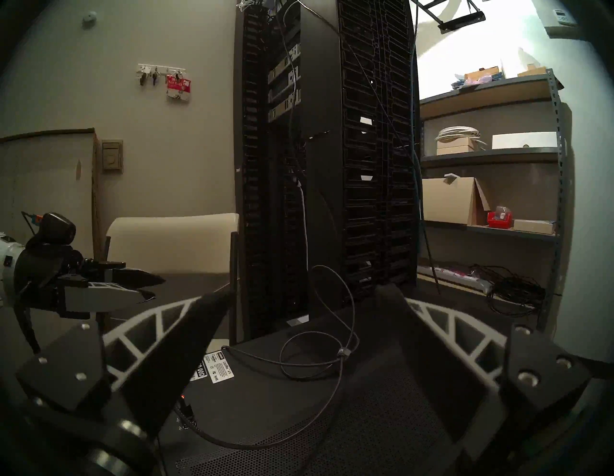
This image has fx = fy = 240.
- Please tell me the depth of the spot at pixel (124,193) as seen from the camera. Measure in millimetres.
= 892
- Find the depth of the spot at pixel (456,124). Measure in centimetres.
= 136.5
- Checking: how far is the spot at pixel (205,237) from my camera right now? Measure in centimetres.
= 79.0
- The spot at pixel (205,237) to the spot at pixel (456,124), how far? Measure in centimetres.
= 160.6
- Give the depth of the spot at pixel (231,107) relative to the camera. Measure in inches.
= 43.3
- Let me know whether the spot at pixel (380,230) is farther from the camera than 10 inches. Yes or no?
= yes
